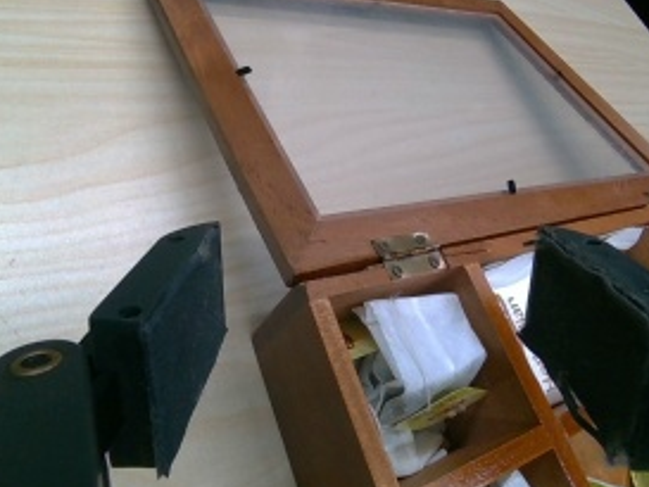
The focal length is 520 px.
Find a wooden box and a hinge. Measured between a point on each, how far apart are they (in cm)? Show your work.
Wooden box: pixel (410, 127), depth ~ 28.1 cm
Hinge: pixel (410, 253), depth ~ 17.2 cm
Difference in the image plane ~ 6.7 cm
Depth difference = 28.1 - 17.2 = 10.9 cm
Total distance = sqrt(difference in the image plane**2 + depth difference**2) = sqrt(6.7**2 + 10.9**2) = 12.8 cm
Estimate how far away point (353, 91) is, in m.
0.277
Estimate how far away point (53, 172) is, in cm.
18.7
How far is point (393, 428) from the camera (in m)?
0.163
